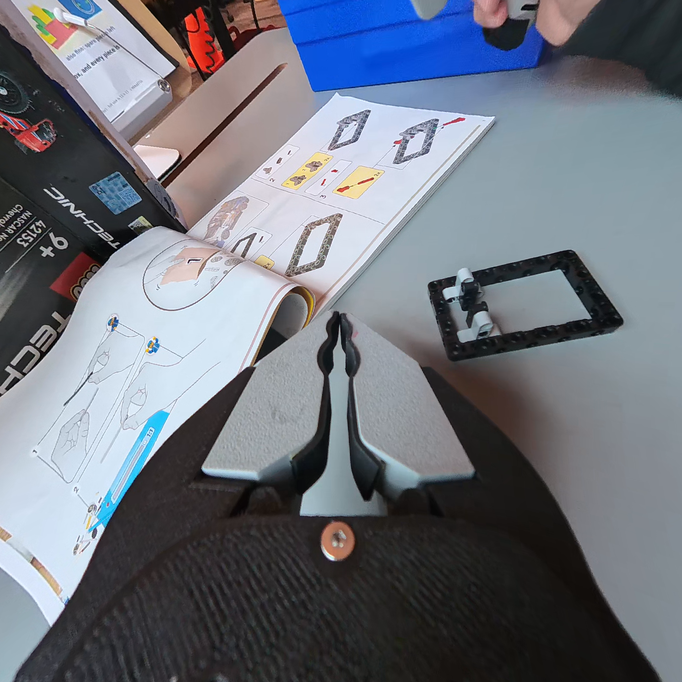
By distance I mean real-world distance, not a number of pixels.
Tell me the distance between the point at (x=347, y=62) and the point at (x=162, y=550). Round it. Spell it out.
Nineteen inches
In three-dimensional space, how far apart are the open instruction booklet @ (x=332, y=177) and the point at (x=532, y=495)? Round it. Spell it out.
Twelve inches
Which is farther out, the point at (x=277, y=642) or the open instruction booklet @ (x=332, y=177)?
The open instruction booklet @ (x=332, y=177)
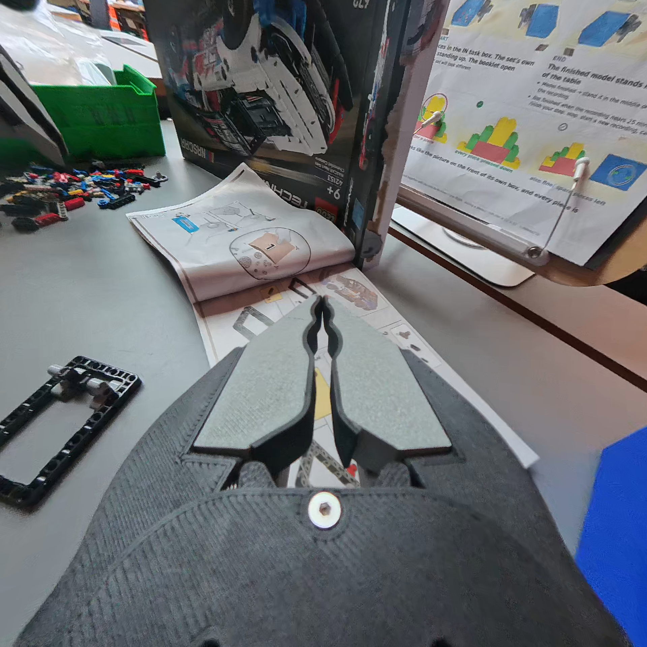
Tell me the distance between the point at (x=352, y=296) and the box @ (x=266, y=87). Round it. Spell it out.
Eleven inches
In three-dimensional space, how far apart are the point at (x=206, y=172) and the green bin @ (x=101, y=115)? Round it. Spell it out.
Six inches
Which is farther out, the box @ (x=266, y=87) or the green bin @ (x=101, y=115)?
The green bin
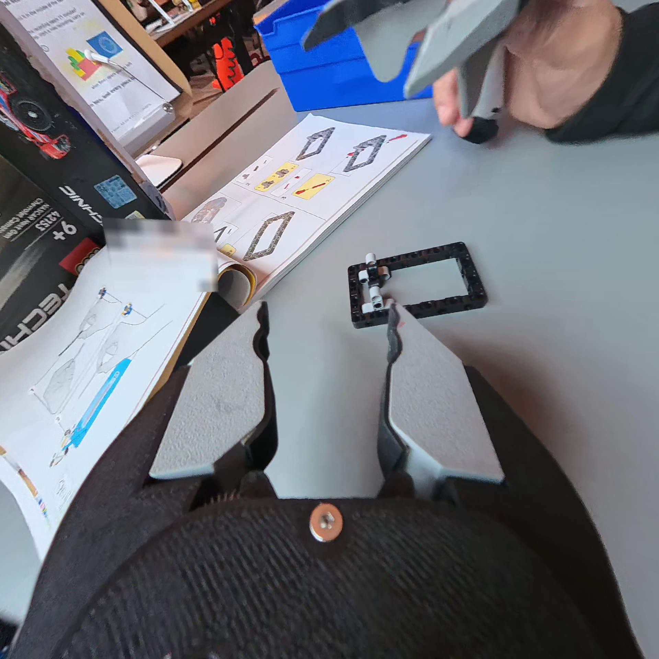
Tell me the distance between the point at (x=19, y=245) and the grey table @ (x=534, y=221). Round it. Spell it out.
Seventeen inches
In three-dimensional space, how far apart are the point at (x=236, y=357) and the point at (x=181, y=14)? Round it. Spell it out.
Eighty-six inches
Which is farther out, the grey table @ (x=534, y=221) or the point at (x=236, y=357)?
The grey table @ (x=534, y=221)
